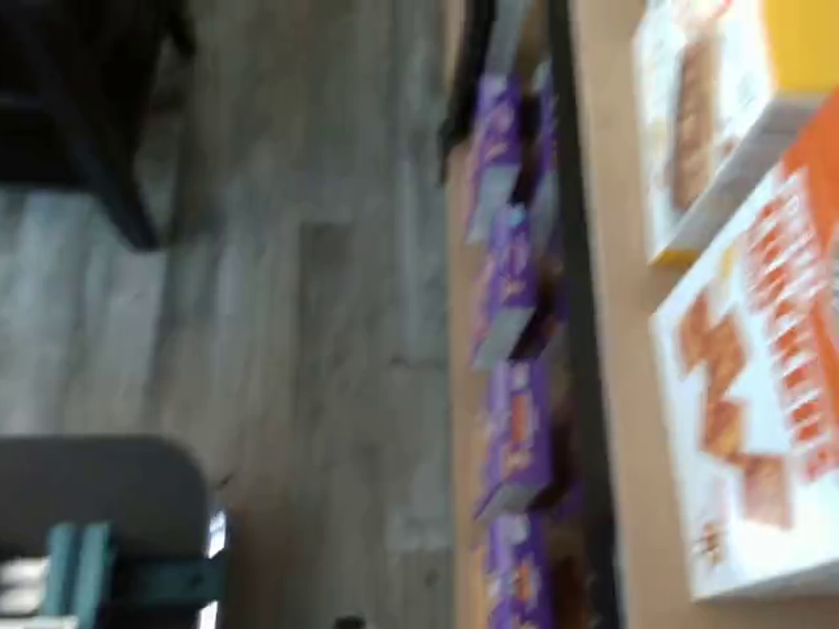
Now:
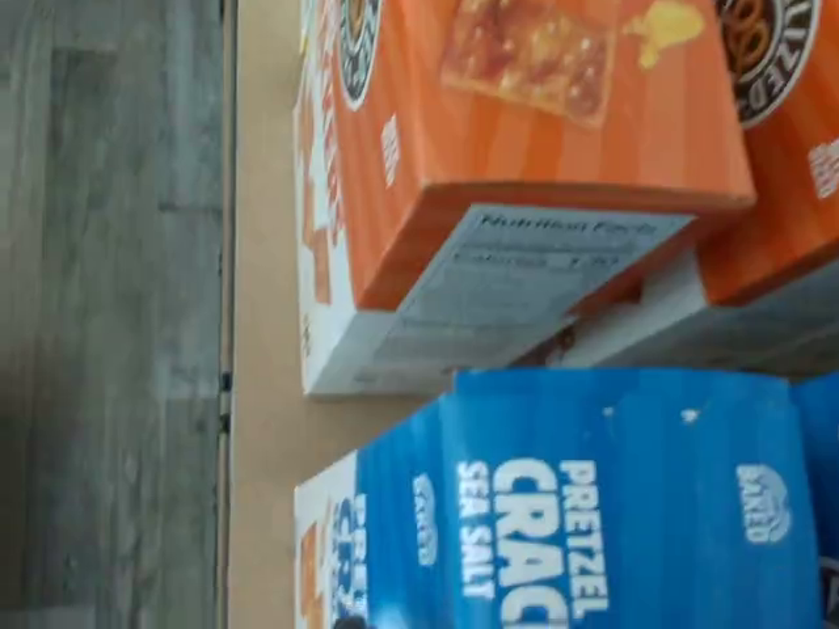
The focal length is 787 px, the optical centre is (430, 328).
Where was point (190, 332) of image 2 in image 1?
[420, 483]
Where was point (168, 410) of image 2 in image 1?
[402, 564]
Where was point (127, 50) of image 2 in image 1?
[362, 223]
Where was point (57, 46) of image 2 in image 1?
[304, 220]
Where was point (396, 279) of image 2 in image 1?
out of view
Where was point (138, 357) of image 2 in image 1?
[373, 507]
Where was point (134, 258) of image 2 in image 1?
[369, 412]
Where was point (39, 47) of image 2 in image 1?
[288, 224]
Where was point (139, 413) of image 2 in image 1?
[374, 564]
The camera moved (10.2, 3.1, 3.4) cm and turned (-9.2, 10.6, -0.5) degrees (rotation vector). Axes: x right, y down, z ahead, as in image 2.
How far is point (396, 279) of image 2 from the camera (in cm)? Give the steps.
Match in image 1: out of view, so can't triangulate
Depth by eye ≈ 19.5 cm
